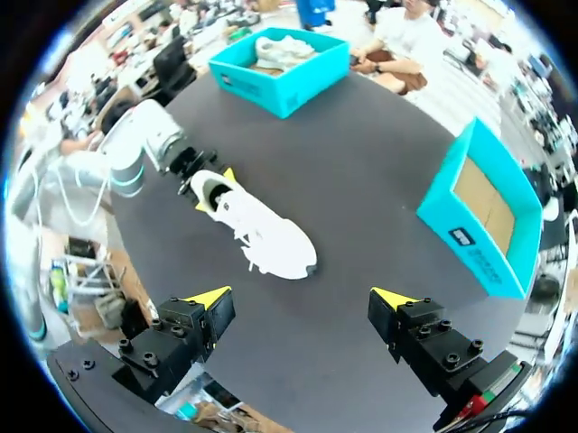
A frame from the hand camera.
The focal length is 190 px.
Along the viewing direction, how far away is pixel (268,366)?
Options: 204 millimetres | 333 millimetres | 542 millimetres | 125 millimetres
333 millimetres
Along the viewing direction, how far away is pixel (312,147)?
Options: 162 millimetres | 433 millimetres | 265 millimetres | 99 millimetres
433 millimetres
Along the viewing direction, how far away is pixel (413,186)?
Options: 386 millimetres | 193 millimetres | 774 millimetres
386 millimetres
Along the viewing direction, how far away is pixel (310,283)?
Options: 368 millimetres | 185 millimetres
368 millimetres
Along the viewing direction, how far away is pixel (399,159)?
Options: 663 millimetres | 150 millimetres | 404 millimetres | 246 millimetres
404 millimetres
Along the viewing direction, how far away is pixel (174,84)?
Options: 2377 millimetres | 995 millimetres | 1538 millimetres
995 millimetres
